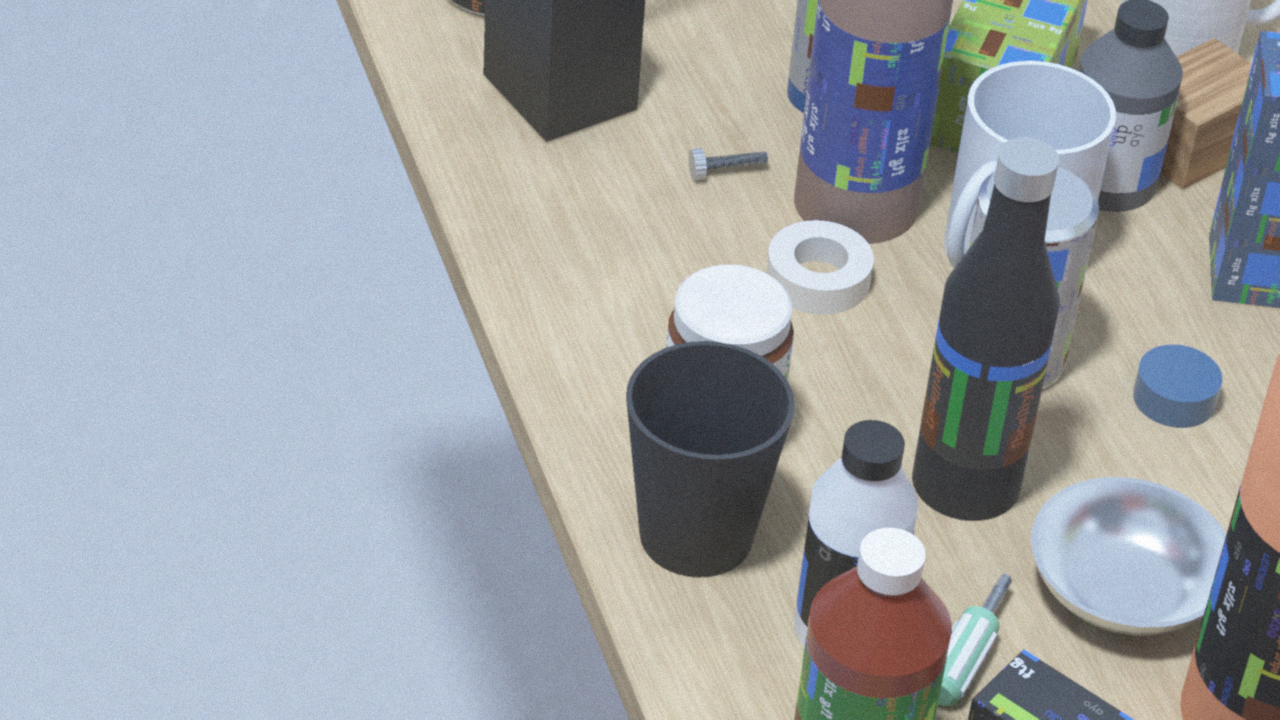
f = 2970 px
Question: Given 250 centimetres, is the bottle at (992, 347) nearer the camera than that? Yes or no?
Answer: yes

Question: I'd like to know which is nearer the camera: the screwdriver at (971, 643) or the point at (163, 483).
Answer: the screwdriver at (971, 643)

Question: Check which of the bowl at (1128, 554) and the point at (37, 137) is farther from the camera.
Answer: the point at (37, 137)

